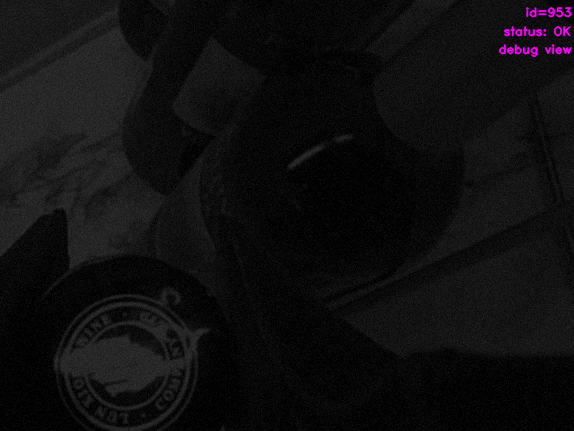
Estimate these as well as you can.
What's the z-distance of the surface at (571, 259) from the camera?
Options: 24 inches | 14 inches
14 inches
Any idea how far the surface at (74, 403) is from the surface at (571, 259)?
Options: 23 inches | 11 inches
11 inches
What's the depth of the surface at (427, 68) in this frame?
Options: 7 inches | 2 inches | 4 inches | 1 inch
7 inches
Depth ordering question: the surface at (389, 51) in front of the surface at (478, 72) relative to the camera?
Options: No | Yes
No
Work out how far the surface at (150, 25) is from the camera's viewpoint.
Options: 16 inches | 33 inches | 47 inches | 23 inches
16 inches
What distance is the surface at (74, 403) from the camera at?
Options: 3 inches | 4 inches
4 inches
